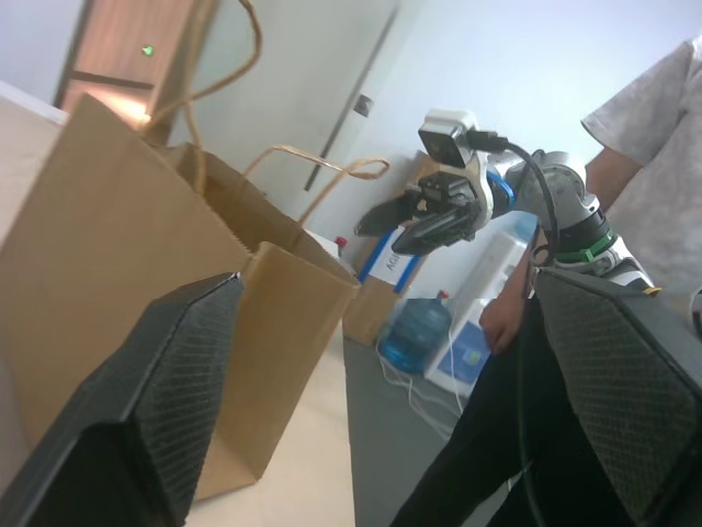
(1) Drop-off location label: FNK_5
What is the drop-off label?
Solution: FNK_5
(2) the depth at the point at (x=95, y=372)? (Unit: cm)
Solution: 6.1 centimeters
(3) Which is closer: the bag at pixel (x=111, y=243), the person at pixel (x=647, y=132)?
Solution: the bag
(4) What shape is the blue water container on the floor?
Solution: It is roughly cylindrical, like a large jug.
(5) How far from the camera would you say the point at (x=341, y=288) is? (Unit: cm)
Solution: 23.5 centimeters
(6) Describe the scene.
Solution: A brown paper bag with twisted handles sits on a light table, between the dark gripper fingers at the edges of the view. Another robot arm with a gripper and a camera is raised on the right, near a person in a grey shirt and dark trousers. Behind them are a blue water jug, boxes and cables on a grey floor by a pale wall.
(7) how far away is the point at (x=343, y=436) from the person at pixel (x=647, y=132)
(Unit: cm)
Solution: 63.3 centimeters
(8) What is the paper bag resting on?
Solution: It is on a pale, flat tabletop.
